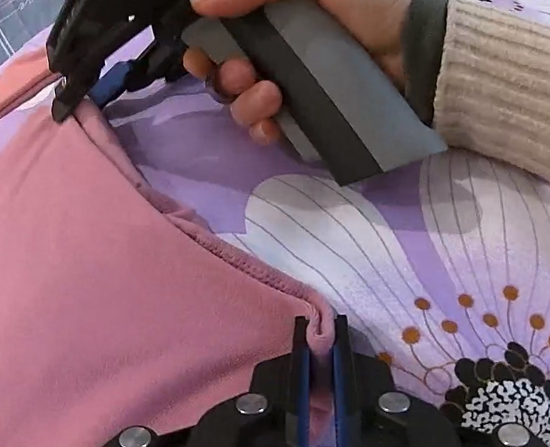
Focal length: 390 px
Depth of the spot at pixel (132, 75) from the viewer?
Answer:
Somewhere near 22.1 cm.
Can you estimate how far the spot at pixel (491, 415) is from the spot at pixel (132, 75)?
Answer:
25.3 cm
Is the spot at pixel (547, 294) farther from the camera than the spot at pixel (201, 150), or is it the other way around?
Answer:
I think the spot at pixel (201, 150).
